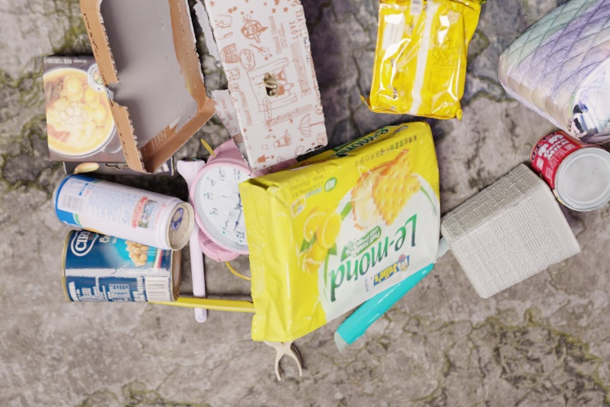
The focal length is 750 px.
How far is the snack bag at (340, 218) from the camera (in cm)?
72.8
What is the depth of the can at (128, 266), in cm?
78.3
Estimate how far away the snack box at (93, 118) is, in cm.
74.7
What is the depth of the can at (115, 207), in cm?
74.9
